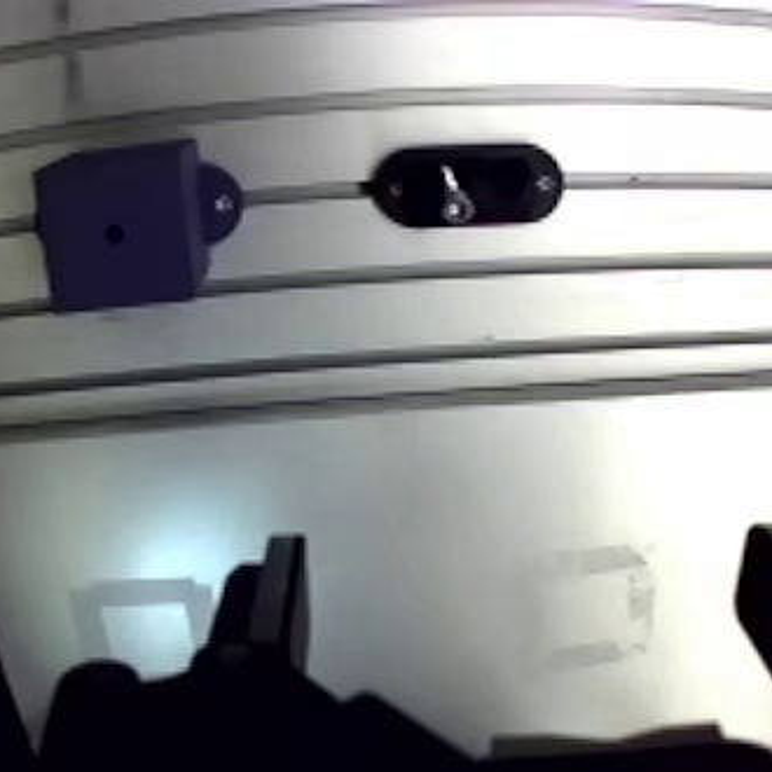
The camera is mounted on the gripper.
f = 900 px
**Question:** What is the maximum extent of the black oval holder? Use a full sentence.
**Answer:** Physically, the black oval holder is about 10.8 centimeters in length.

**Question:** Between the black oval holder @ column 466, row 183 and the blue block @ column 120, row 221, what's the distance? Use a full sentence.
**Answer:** The straight-line distance between the black oval holder and the blue block is 18.3 centimeters.

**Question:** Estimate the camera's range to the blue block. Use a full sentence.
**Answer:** The camera sees the blue block at a depth of 41.5 centimeters.

